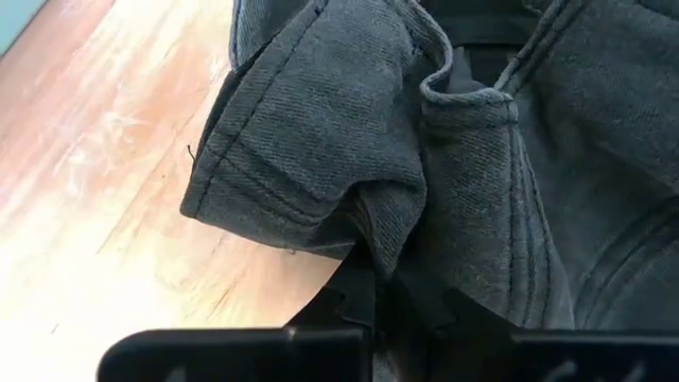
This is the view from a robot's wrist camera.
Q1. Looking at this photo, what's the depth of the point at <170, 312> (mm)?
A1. ~124 mm

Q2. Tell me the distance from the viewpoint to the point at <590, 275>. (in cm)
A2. ~12.6 cm

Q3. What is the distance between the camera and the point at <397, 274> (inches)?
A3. ~3.2 in

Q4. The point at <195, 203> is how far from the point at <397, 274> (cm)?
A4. ~5.0 cm

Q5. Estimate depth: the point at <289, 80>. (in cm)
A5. ~7.8 cm

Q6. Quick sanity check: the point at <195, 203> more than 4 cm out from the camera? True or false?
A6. true

